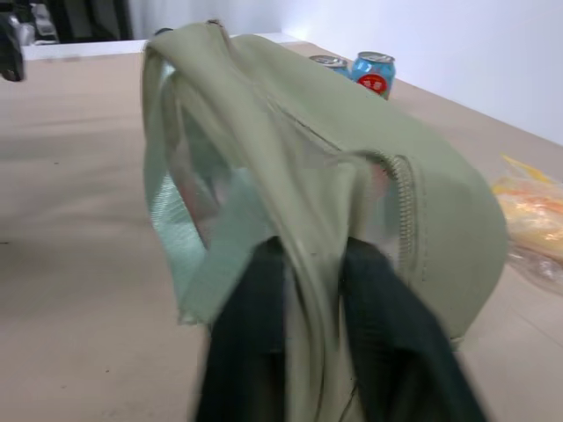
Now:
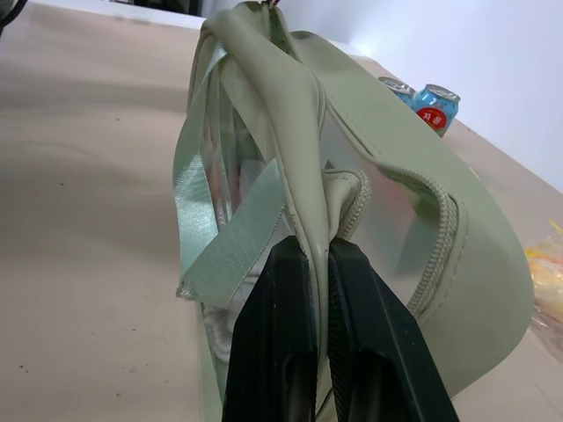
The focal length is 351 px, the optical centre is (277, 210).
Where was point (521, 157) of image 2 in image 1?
[469, 102]
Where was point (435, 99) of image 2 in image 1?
[370, 66]
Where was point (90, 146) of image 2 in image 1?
[33, 196]
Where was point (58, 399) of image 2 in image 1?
out of view
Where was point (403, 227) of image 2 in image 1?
moved
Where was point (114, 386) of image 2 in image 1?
out of view
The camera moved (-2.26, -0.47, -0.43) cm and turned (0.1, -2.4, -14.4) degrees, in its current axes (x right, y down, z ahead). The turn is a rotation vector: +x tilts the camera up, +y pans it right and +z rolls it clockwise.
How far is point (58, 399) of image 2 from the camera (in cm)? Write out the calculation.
Match in image 1: out of view, so can't triangulate
Depth ≈ 16.9 cm
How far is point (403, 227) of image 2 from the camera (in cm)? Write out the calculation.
Match in image 1: it moved, so can't triangulate
Depth ≈ 9.8 cm
